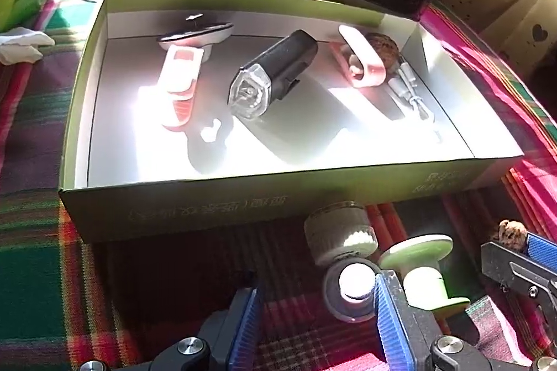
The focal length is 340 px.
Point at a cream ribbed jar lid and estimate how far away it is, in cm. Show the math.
Location: (338, 238)
Edges: (306, 242), (370, 225)
Apparent span = √((370 − 306)² + (242 − 225)²) = 66 px
Actual span ≈ 2.6 cm
Distance = focal length × actual span ÷ apparent span = 340 × 2.6 ÷ 66 = 13.4 cm
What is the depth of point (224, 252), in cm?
13.2
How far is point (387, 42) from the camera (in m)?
0.23
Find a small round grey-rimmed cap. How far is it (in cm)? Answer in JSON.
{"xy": [355, 290], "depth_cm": 11.6}
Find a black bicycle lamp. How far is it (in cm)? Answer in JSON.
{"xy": [272, 78], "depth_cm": 16.0}
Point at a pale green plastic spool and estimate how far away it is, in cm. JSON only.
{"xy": [424, 276], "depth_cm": 12.9}
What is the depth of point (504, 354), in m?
0.15
